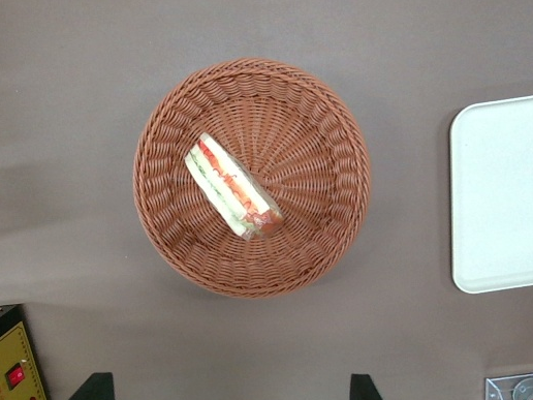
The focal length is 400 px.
From the camera's point of view, is the sandwich or the cream tray farther away?

cream tray

Can you estimate how wide the round reddish-brown basket actually is? Use meters. Number only.

0.289

Between the round reddish-brown basket at x=325, y=224 and the sandwich at x=234, y=186, what's the distance? Use meters. Number only.

0.153

The round reddish-brown basket is how far from the camera? Use meters. Number only.

0.542

